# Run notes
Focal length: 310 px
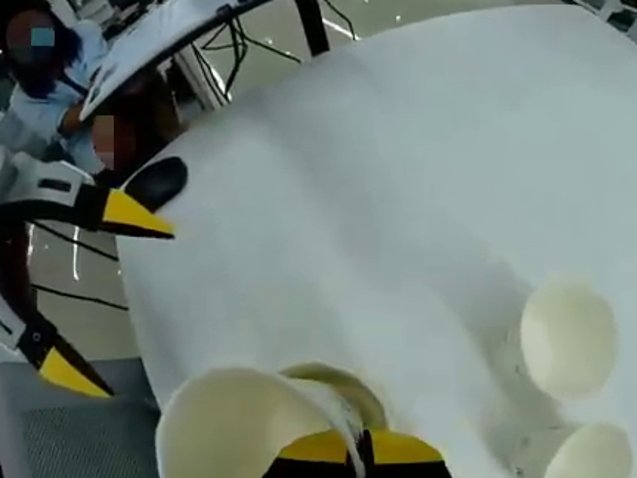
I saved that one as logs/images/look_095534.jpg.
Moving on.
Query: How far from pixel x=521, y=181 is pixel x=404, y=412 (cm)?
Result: 23.5
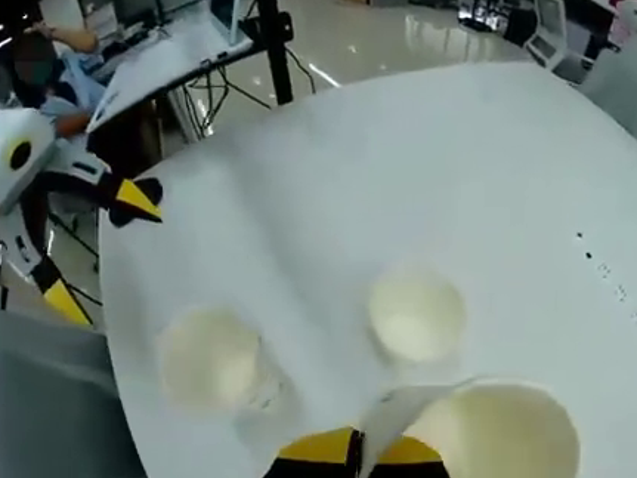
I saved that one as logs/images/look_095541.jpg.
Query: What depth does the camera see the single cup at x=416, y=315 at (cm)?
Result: 20.5
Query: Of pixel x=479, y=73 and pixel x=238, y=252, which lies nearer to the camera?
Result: pixel x=238, y=252
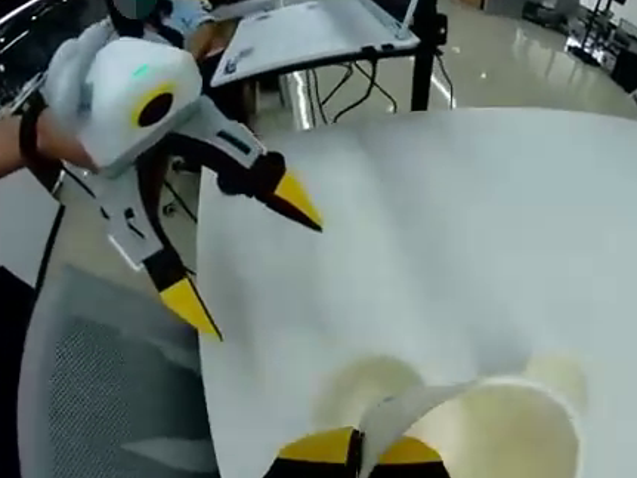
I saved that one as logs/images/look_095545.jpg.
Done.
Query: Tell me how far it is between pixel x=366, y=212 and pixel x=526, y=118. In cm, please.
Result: 39.2
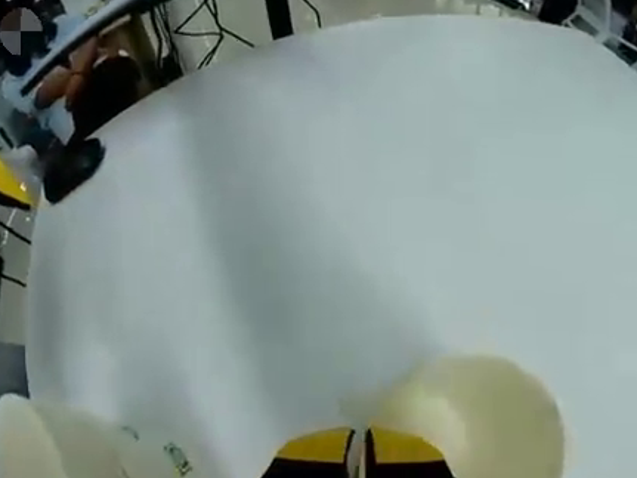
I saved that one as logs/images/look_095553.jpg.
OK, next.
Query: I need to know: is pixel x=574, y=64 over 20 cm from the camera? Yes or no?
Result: Yes
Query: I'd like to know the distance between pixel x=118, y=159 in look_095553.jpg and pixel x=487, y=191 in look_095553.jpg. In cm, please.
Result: 34.8
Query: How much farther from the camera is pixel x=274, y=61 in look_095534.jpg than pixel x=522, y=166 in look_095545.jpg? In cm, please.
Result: 129.3
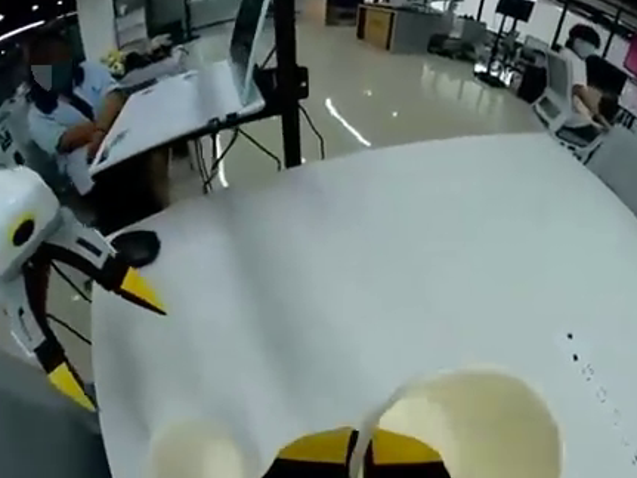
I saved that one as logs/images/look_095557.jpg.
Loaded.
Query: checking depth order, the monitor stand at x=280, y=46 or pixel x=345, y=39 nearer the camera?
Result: monitor stand at x=280, y=46
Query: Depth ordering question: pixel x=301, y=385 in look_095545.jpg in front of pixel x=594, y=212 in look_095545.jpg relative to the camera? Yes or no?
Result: Yes
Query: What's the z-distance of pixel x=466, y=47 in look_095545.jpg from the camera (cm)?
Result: 213.0
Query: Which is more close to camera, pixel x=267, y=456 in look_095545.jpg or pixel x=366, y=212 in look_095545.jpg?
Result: pixel x=267, y=456 in look_095545.jpg
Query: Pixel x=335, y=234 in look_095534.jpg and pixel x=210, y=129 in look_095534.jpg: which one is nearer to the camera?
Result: pixel x=335, y=234 in look_095534.jpg
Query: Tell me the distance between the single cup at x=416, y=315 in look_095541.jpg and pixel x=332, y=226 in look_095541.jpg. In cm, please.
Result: 17.1
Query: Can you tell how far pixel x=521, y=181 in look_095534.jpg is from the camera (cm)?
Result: 24.9
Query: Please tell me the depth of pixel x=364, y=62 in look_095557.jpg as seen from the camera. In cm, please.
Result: 329.2
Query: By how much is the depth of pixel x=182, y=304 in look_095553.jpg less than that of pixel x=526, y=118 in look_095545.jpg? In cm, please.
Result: 27.3
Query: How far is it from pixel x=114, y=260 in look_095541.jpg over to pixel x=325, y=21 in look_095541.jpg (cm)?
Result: 371.2
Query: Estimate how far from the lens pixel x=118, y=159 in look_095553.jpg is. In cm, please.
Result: 27.7
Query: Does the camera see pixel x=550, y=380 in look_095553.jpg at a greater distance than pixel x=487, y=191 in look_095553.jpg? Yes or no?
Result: No
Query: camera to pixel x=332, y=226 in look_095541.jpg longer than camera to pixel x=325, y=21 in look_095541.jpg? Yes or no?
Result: No
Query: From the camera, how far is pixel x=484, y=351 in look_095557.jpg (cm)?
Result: 30.8
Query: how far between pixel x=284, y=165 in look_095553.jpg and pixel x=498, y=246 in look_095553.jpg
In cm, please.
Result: 16.2
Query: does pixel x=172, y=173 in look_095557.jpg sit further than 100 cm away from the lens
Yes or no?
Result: Yes
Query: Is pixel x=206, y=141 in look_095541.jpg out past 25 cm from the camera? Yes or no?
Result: Yes
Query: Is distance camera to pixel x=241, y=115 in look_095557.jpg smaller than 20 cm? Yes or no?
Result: No
